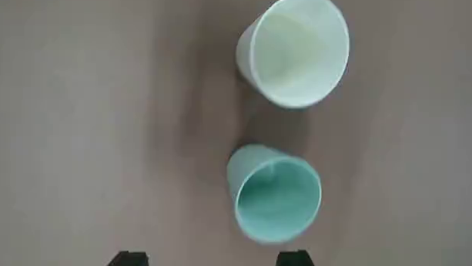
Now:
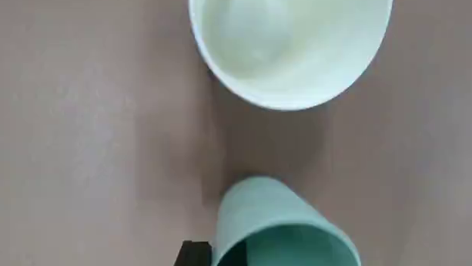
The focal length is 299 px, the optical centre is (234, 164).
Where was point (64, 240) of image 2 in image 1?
[131, 181]
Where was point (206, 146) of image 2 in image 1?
[233, 124]
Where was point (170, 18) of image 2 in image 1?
[219, 39]
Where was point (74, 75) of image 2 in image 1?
[155, 70]
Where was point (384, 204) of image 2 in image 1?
[344, 173]
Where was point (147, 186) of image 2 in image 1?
[191, 148]
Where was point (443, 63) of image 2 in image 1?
[386, 81]
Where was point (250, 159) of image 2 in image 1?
[260, 135]
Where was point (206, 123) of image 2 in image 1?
[234, 109]
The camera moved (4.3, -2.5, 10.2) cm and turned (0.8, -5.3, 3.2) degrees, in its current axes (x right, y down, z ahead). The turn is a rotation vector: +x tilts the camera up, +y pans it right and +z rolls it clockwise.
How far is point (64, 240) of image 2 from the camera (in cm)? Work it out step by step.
Match in image 1: (131, 181)
Lens distortion: small
Corrected for the turn = (131, 181) rotated by (-0.8, 5.3, -3.2) degrees = (162, 190)
Disparity in x = 162 - 64 = 98 px
Pixels from centre = 162 - 234 = -72 px
Depth = (focal length * move right - pixels from centre * move ahead) / disparity = (299 * 4.3 - (-72) * 10.2) / 98 = (1285.7 - (-734.4)) / 98 = 2020.1 / 98 = 20.6 cm
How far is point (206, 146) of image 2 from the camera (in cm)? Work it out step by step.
Match in image 1: (233, 124)
Lens distortion: small
Corrected for the turn = (233, 124) rotated by (-0.8, 5.3, -3.2) degrees = (259, 127)
Disparity in x = 259 - 206 = 53 px
Pixels from centre = 259 - 234 = 25 px
Depth = (focal length * move right - pixels from centre * move ahead) / disparity = (299 * 4.3 - 25 * 10.2) / 53 = (1285.7 - 255) / 53 = 1030.7 / 53 = 19.4 cm
